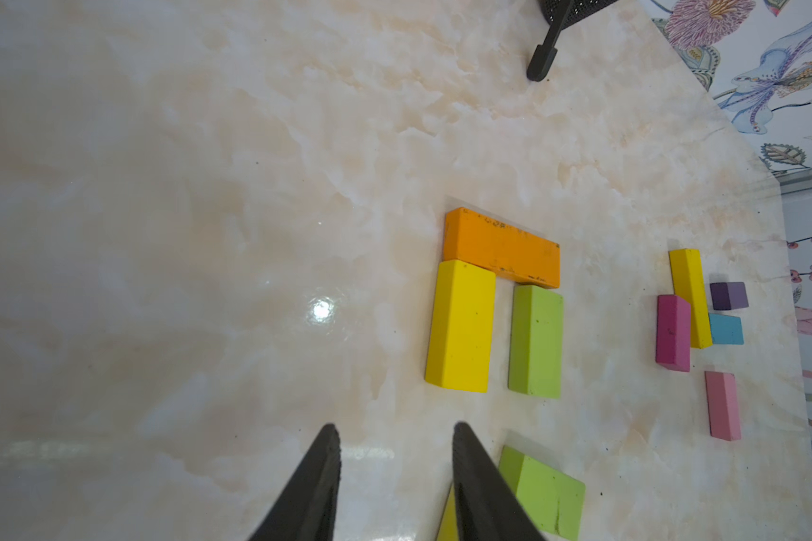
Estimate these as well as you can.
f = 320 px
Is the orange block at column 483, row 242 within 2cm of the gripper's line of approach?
Nope.
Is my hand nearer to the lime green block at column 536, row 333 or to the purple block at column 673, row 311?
The lime green block.
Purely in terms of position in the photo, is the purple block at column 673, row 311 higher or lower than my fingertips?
Higher.
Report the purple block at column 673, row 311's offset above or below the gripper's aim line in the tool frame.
Down: 7.9cm.
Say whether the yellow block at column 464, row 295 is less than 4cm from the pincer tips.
Nope.
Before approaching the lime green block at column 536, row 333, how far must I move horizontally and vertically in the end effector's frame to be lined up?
Right: 8.2cm, down: 3.2cm.
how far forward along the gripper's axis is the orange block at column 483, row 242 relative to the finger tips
Roughly 10.1cm.
